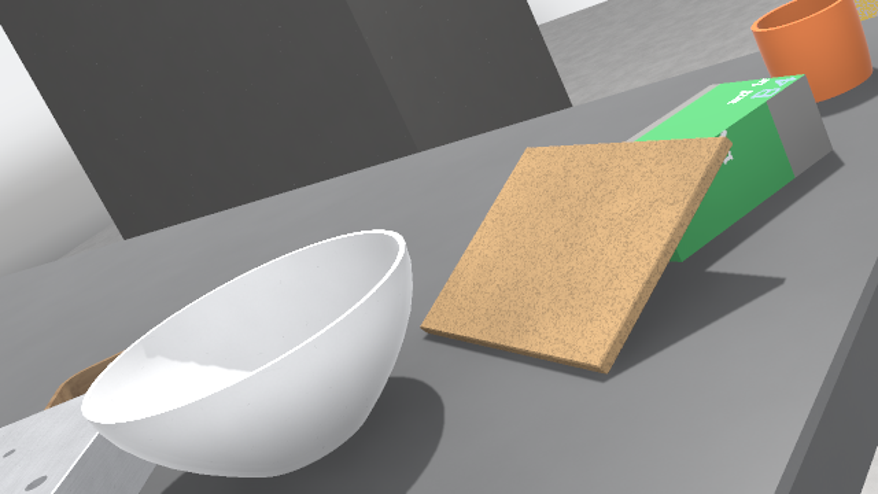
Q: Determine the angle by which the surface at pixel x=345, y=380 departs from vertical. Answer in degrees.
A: 33°
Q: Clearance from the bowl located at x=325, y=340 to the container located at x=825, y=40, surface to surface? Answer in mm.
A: 186 millimetres
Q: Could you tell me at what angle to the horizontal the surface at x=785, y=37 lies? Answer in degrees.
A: 90°
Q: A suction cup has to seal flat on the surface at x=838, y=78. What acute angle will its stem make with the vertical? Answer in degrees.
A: 84°
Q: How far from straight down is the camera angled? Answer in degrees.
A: 74°
